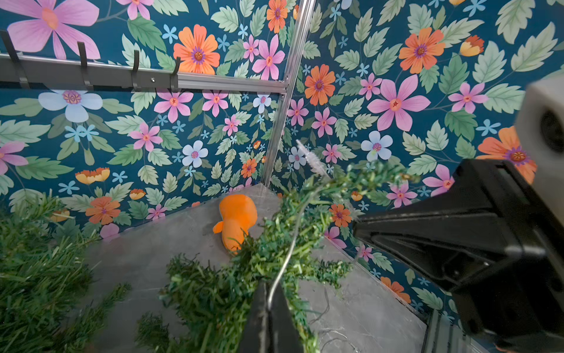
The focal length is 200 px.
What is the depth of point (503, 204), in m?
0.10
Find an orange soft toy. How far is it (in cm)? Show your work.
Pixel: (238, 209)
Endpoints: (220, 212), (248, 230)
Apparent size = sqrt((248 - 220)^2 + (230 - 212)^2) = 33 px
True size: about 10.1 cm
Distance = focal length * true size / apparent size = 200 * 10.1 / 33 = 61.2 cm
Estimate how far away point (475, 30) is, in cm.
40.3
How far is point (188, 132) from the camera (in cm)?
57.2
